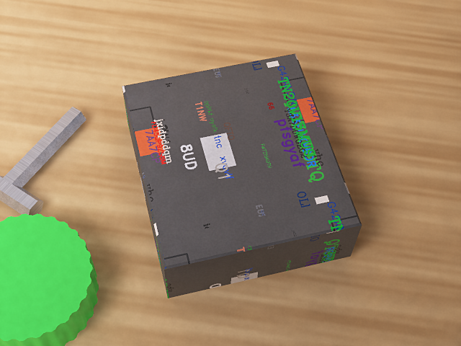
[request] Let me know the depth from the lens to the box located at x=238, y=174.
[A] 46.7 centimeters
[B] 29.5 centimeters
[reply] [B]
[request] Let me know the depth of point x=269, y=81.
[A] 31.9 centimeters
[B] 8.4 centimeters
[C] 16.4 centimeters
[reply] [A]
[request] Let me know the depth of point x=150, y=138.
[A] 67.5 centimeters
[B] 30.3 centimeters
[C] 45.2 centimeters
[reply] [B]
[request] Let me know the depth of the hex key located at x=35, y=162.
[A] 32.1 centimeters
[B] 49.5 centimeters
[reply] [A]
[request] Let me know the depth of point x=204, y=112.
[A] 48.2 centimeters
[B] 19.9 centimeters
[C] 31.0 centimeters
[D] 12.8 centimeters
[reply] [C]
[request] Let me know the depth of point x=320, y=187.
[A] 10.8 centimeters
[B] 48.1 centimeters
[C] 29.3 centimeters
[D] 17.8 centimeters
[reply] [C]
